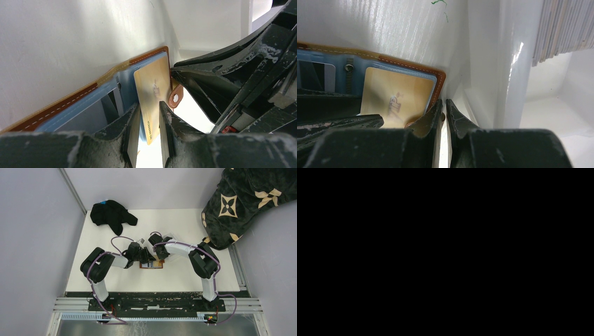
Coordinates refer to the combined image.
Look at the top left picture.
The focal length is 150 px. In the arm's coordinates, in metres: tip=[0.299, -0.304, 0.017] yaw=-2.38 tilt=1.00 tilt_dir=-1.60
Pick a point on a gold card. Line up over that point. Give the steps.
Gold card: pixel (152, 84)
Where the gripper would land: (149, 103)
Error right in the image ≈ 0.005 m
Error up in the image ≈ 0.019 m
Image right, in the arm's axes = (cos(yaw), sin(yaw)) = (cos(-2.38), sin(-2.38)) = (-0.724, -0.690)
Image up, in the arm's axes = (-sin(yaw), cos(yaw)) = (0.690, -0.724)
Move = error right × image right + error up × image up = 0.005 × (-0.724, -0.690) + 0.019 × (0.690, -0.724) = (0.009, -0.017) m
Goal = tip + move = (0.299, -0.304) + (0.009, -0.017) = (0.308, -0.321) m
Distance to move = √(0.009² + (-0.017)²) = 0.019 m
Lined up before moving (within 0.02 m)? 0.019 < 0.02, so yes
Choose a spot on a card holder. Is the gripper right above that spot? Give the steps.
Card holder: pixel (59, 110)
Where the gripper would land: (149, 103)
Error right in the image ≈ -0.076 m
Error up in the image ≈ 0.016 m, ignoring height (the point only appears below the landing spot because of the viewpoint)
Image right, in the arm's axes = (cos(yaw), sin(yaw)) = (cos(-2.38), sin(-2.38)) = (-0.724, -0.690)
Image up, in the arm's axes = (-sin(yaw), cos(yaw)) = (0.690, -0.724)
Move = error right × image right + error up × image up = -0.076 × (-0.724, -0.690) + 0.016 × (0.690, -0.724) = (0.066, 0.041) m
Goal = tip + move = (0.299, -0.304) + (0.066, 0.041) = (0.365, -0.263) m
Distance to move = √(0.066² + 0.041²) = 0.078 m
Lined up (within 0.02 m)? 0.078 ≥ 0.02, so no
